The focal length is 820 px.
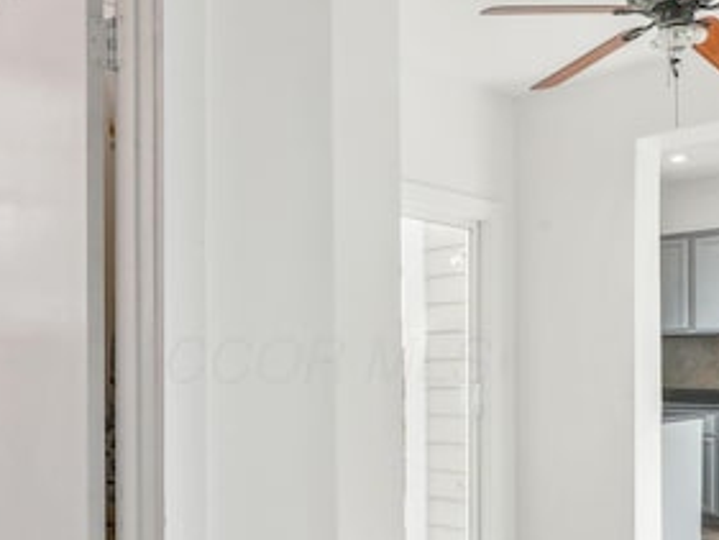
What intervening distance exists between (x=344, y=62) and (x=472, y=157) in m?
2.77

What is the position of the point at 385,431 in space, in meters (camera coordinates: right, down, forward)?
(0.06, 0.41, 2.02)

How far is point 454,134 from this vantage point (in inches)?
177

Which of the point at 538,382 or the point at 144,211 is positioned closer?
the point at 144,211

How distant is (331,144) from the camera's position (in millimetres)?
1797

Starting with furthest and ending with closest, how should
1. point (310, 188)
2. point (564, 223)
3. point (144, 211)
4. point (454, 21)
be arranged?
point (564, 223)
point (454, 21)
point (310, 188)
point (144, 211)

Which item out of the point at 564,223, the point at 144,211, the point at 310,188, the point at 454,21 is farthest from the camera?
the point at 564,223

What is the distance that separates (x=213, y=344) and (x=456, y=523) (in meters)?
3.38

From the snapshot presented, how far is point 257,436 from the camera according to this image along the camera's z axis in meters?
1.58

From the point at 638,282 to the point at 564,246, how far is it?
473 mm

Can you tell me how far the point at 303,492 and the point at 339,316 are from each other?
390 mm

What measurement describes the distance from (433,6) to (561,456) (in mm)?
2447

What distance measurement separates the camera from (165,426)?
140cm

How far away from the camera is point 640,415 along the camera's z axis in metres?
4.25

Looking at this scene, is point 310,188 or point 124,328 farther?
point 310,188

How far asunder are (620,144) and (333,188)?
10.0 ft

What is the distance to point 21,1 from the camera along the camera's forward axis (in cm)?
179

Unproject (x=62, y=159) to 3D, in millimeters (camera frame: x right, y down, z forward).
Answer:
(-581, -210, 1606)

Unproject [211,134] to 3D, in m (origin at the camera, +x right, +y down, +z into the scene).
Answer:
(-0.28, -0.25, 1.55)

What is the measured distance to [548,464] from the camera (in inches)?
179

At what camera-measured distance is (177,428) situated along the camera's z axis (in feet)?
4.66

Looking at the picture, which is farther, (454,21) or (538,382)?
(538,382)

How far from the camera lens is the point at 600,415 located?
436 centimetres
